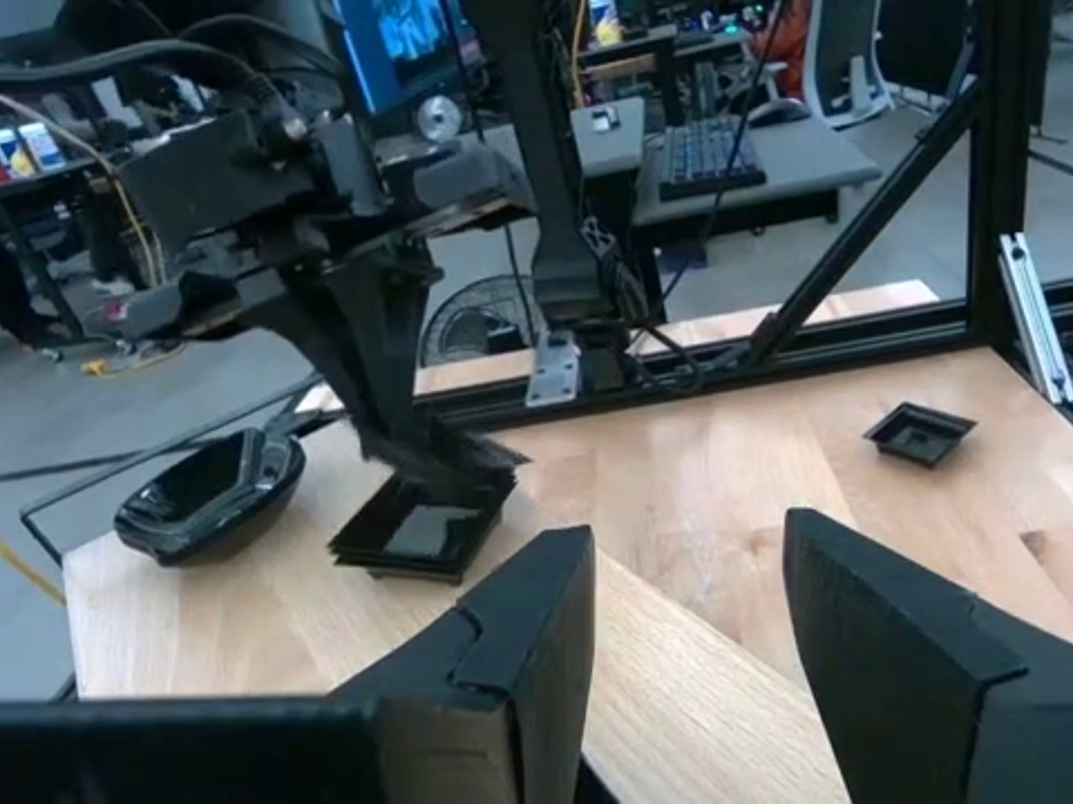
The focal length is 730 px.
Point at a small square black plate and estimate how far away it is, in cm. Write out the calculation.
Pixel: (917, 434)
Opposite edges: (882, 421), (956, 446)
Apparent size = sqrt((956 - 882)^2 + (446 - 421)^2) = 78 px
True size: about 5.7 cm
Depth = focal length * true size / apparent size = 730 * 5.7 / 78 = 53.3 cm
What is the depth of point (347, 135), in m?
0.292
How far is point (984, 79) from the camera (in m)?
0.550
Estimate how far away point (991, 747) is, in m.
0.056
